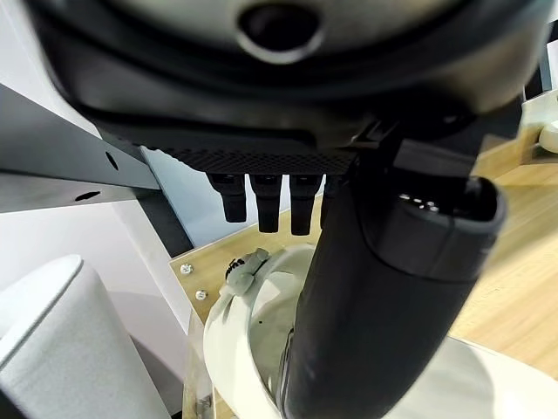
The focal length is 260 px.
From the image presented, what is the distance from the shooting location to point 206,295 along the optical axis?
29.0cm

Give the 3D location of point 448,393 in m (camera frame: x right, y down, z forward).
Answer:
(0.074, 0.082, 0.125)

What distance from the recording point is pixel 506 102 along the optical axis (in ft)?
0.178

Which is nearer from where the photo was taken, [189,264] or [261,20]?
[261,20]

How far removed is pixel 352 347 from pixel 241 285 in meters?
0.104

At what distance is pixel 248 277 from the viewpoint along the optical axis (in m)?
0.165

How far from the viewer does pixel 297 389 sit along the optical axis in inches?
3.56

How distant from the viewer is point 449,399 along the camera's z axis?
123 mm

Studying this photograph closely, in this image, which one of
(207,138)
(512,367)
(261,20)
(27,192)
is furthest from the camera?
(512,367)

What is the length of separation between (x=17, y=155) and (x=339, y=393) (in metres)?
0.112

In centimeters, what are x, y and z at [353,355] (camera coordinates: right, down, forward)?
(1.7, 3.6, 7.0)

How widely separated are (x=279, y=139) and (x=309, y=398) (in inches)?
3.22

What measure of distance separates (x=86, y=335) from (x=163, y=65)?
1.410 feet

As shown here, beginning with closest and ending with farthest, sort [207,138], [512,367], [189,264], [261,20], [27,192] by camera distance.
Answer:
[261,20], [207,138], [27,192], [512,367], [189,264]

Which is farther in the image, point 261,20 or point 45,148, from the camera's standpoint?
point 45,148

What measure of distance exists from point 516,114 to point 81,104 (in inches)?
3.70

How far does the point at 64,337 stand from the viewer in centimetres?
32.7

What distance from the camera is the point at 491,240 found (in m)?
0.052

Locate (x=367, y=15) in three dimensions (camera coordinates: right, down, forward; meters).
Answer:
(0.011, -0.030, 0.039)

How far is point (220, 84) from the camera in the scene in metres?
0.049

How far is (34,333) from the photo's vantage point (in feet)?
1.004

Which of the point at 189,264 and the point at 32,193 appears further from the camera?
the point at 189,264

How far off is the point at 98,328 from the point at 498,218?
463 mm
